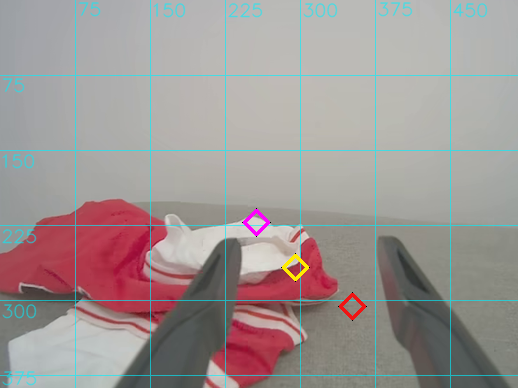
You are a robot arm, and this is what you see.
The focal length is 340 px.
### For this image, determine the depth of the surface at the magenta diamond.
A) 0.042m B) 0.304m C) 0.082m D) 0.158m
B

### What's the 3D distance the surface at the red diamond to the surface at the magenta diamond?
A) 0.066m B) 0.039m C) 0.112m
C

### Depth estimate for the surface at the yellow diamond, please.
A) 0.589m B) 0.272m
B

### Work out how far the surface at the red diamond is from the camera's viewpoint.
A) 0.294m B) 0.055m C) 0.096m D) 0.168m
A

